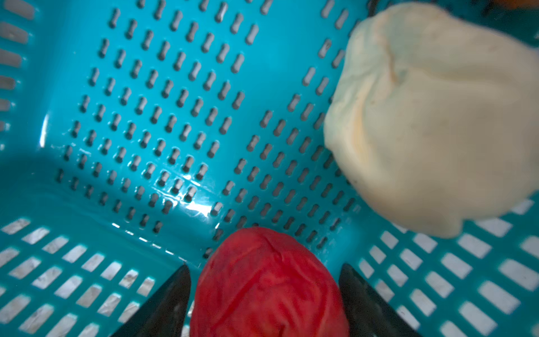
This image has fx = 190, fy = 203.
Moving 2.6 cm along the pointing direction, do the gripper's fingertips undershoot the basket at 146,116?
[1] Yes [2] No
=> 1
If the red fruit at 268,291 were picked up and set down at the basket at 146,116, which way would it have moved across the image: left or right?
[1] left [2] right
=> 1
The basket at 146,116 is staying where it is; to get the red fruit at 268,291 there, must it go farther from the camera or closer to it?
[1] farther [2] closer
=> 1
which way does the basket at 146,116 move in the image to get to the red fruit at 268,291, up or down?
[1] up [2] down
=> 2
